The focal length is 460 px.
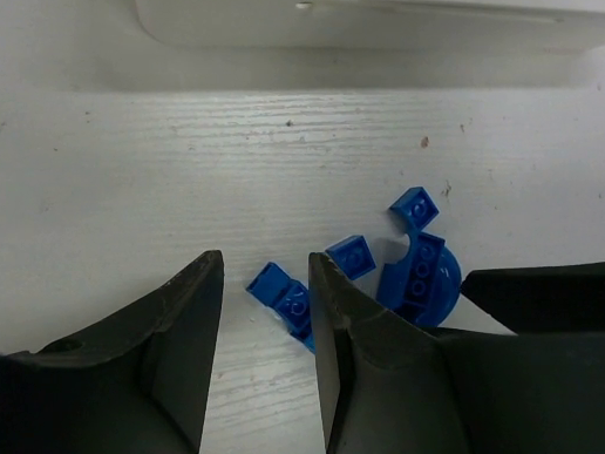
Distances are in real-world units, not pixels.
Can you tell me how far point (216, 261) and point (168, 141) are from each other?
0.066 meters

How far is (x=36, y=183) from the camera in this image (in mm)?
162

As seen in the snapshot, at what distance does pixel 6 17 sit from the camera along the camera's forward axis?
0.158 meters

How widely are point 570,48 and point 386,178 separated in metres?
0.139

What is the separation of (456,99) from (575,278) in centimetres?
10.7

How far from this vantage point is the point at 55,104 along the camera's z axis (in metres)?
0.164

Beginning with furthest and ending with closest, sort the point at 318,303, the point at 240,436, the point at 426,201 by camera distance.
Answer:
the point at 426,201 > the point at 240,436 > the point at 318,303

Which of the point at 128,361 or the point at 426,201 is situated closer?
the point at 128,361

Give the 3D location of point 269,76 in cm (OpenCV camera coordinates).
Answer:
(-1.4, -6.4, 19.4)

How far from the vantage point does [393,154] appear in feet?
0.711

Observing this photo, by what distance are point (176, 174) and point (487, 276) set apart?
0.135 metres

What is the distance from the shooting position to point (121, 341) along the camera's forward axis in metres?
0.076

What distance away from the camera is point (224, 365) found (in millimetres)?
188

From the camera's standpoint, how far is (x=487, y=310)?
201mm

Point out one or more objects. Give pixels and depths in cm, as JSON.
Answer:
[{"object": "small blue brick", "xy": [279, 292], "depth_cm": 18.9}]

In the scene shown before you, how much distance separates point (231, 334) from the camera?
0.189 m

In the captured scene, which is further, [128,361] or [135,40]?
[135,40]

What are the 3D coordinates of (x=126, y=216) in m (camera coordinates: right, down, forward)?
(-0.068, -0.004, 0.173)
